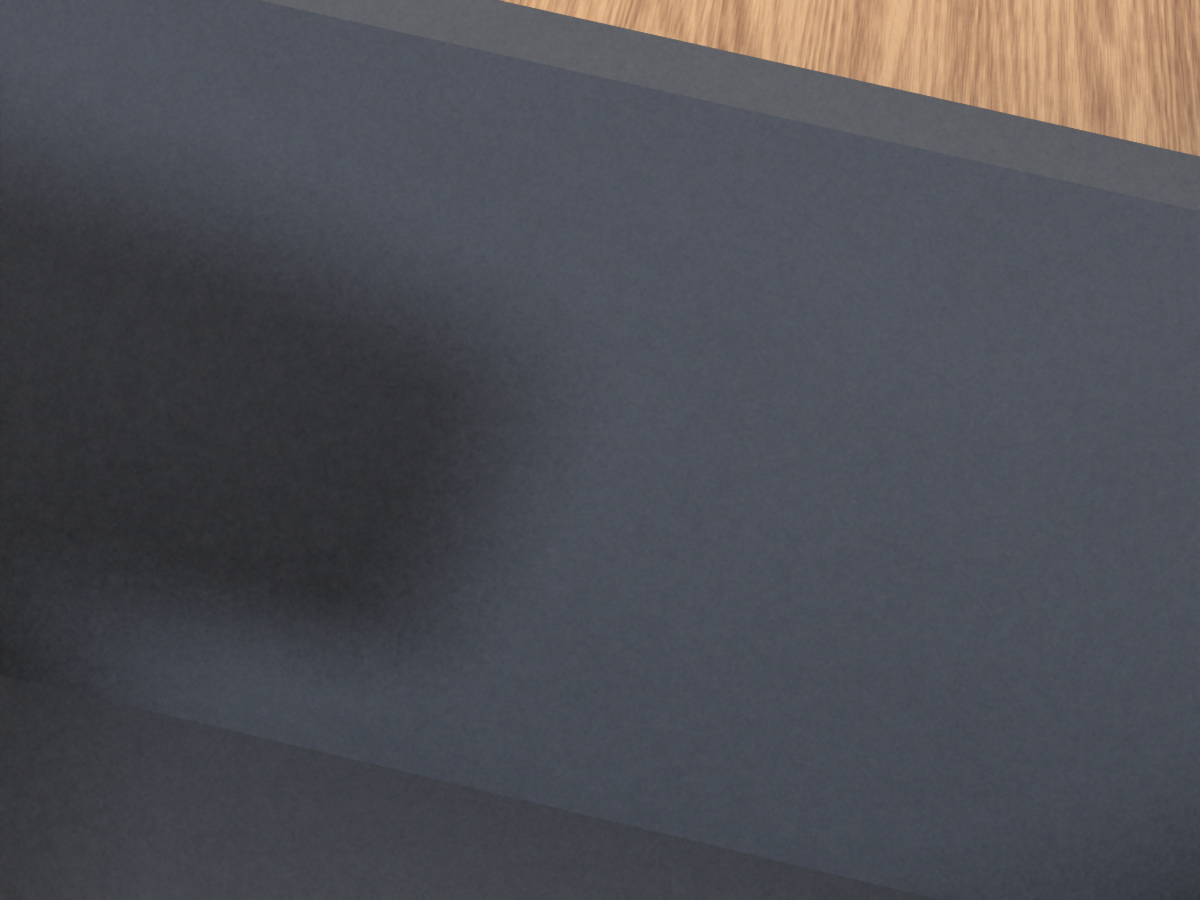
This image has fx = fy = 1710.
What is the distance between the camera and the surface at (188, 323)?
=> 8.7 in
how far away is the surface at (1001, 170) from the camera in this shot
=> 6.9 in
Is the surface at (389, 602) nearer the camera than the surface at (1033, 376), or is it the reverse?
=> the surface at (1033, 376)
